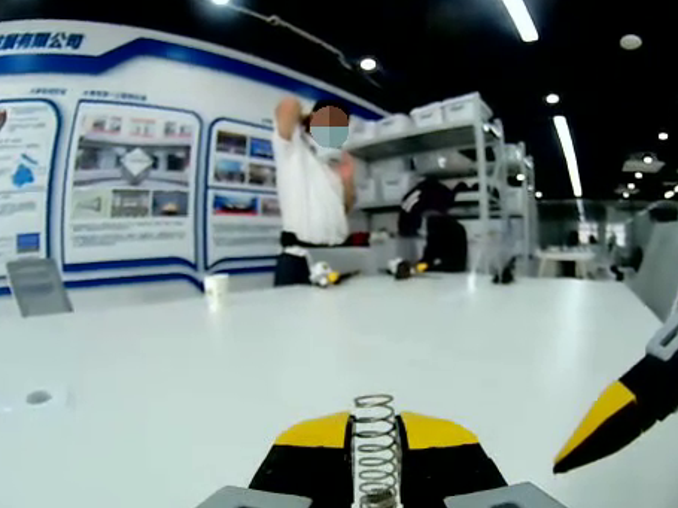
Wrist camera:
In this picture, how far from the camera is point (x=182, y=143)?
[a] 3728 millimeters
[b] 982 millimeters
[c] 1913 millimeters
[c] 1913 millimeters
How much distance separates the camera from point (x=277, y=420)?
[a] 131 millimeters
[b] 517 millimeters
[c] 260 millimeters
[c] 260 millimeters
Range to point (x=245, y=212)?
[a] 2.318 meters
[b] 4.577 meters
[a] 2.318 meters
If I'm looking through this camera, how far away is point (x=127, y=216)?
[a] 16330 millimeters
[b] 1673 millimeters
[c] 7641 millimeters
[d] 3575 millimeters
[b] 1673 millimeters
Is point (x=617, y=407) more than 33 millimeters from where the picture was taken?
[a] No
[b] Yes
[b] Yes
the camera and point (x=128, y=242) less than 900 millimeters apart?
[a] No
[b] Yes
[a] No
